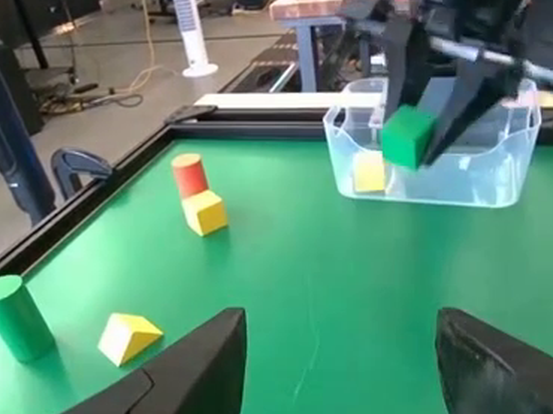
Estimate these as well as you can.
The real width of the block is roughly 3 centimetres.
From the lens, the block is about 33 centimetres away.
